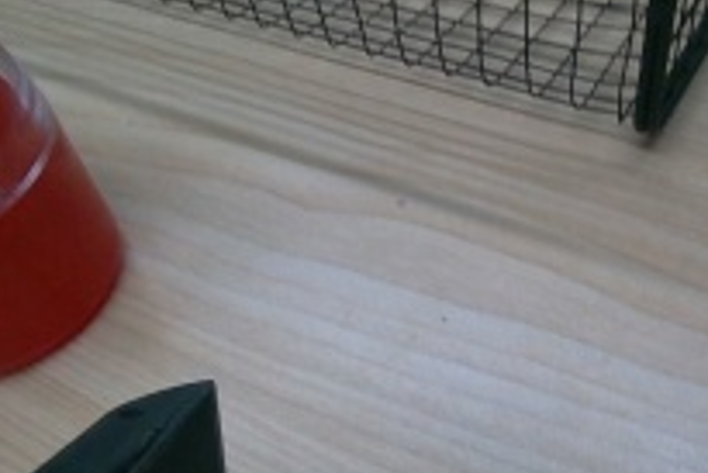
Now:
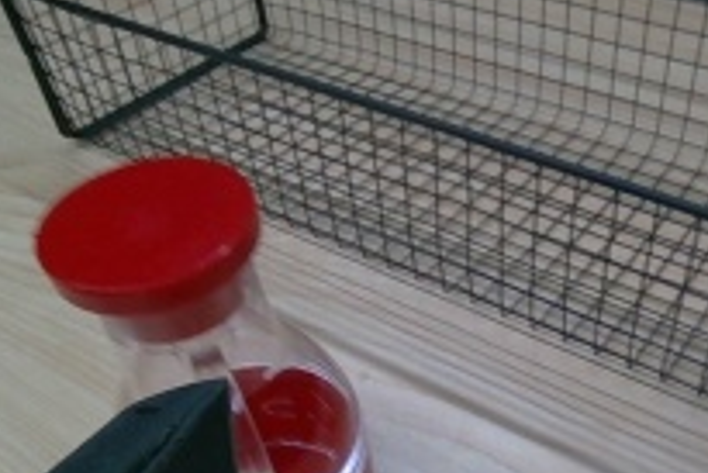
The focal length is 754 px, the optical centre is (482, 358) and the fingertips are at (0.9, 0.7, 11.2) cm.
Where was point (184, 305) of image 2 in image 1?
out of view
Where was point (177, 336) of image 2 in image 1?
out of view
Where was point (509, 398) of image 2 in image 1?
[303, 129]
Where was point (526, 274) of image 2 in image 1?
out of view
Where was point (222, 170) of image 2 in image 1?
out of view
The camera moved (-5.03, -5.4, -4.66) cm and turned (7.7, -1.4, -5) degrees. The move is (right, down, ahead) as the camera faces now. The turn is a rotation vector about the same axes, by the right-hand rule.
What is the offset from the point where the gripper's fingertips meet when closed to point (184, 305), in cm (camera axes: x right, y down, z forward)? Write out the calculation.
In image 1: out of view, so can't triangulate
Estimated depth ≈ 14.0 cm
Right of the camera = (x − centre x) × depth ÷ focal length = (184 − 482) × 14.0 ÷ 754 = -5.5 cm
Down from the camera = (y − centre y) × depth ÷ focal length = (305 − 358) × 14.0 ÷ 754 = -1.0 cm
Offset = (right, down, depth) − fingertips = (-5.5, -1.0, 14.0) − (0.9, 0.7, 11.2) = (-6.4, -1.7, 2.8) cm
Would closing now pinch that exact spot? no
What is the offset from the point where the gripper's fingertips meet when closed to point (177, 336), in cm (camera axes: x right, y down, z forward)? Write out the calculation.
In image 1: out of view, so can't triangulate
Estimated depth ≈ 14.5 cm
Right of the camera = (x − centre x) × depth ÷ focal length = (177 − 482) × 14.5 ÷ 754 = -5.9 cm
Down from the camera = (y − centre y) × depth ÷ focal length = (336 − 358) × 14.5 ÷ 754 = -0.4 cm
Offset = (right, down, depth) − fingertips = (-5.9, -0.4, 14.5) − (0.9, 0.7, 11.2) = (-6.8, -1.1, 3.3) cm
Would closing now pinch that exact spot? no
